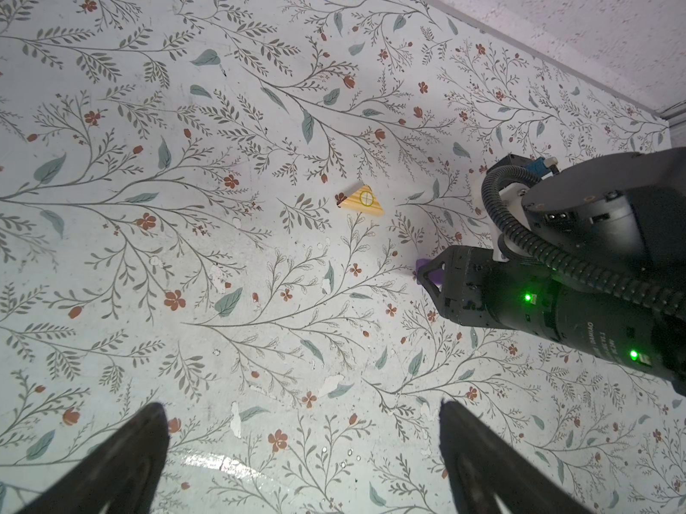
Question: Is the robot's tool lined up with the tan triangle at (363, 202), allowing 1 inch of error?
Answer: no

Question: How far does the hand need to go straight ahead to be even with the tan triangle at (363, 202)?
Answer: The approach depth from the fingertips to the tan triangle at (363, 202) is about 10.5 inches.

